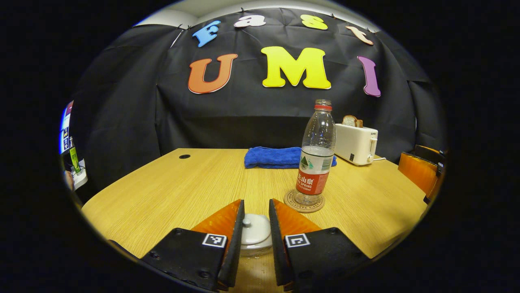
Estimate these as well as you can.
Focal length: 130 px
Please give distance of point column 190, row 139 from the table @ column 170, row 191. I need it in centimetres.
48.8 cm
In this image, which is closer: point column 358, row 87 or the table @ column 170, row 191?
the table @ column 170, row 191
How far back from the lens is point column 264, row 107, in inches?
22.7 in
